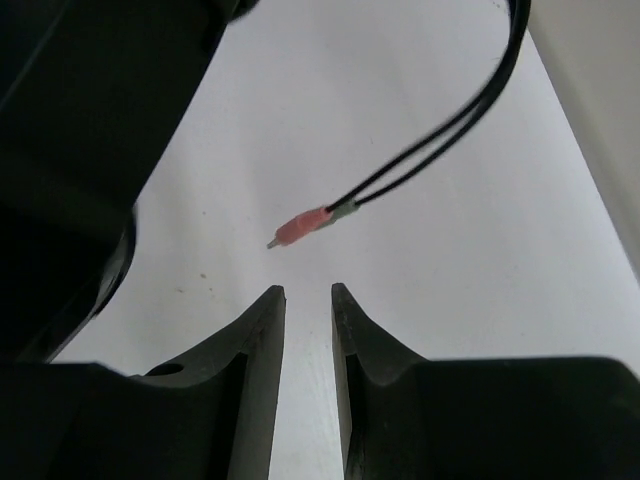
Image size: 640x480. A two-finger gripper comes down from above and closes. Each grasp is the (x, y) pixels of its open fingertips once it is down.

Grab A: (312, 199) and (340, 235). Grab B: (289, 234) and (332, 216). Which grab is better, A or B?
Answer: A

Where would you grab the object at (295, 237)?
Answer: [[311, 207], [331, 233]]

